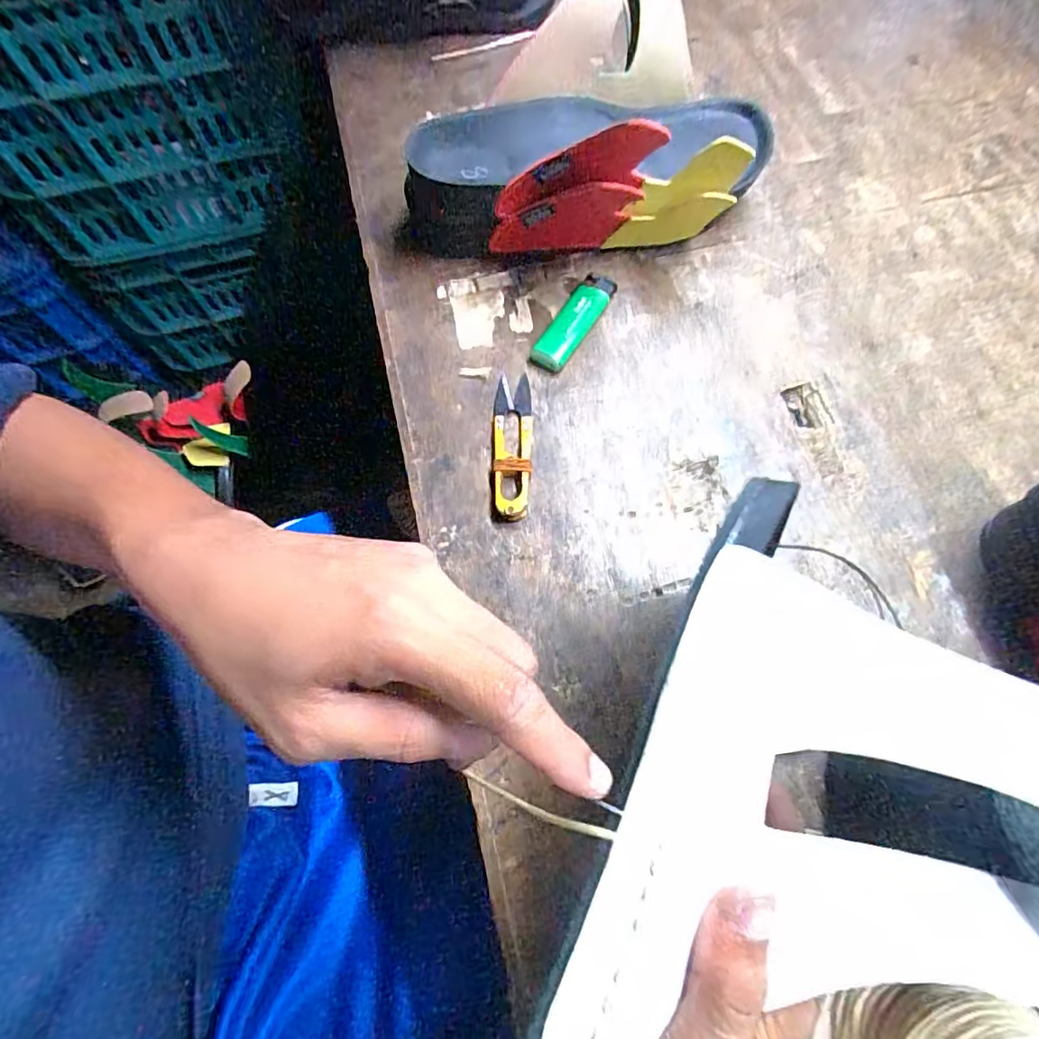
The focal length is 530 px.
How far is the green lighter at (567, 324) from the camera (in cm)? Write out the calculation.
Edge pixels: (606, 277), (540, 368)
Physical size ≈ 7.6 cm
Size in the image = √((606 − 540)² + (368 − 277)²) = 112 px
Depth = focal length × physical size / size in the image = 530 × 7.6 / 112 = 36.0 cm
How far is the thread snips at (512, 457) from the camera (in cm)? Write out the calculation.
Edge pixels: (504, 376), (501, 521)
Physical size ≈ 8.9 cm
Size in the image = √((504 − 501)² + (521 − 376)²) = 145 px
Depth = focal length × physical size / size in the image = 530 × 8.9 / 145 = 32.5 cm
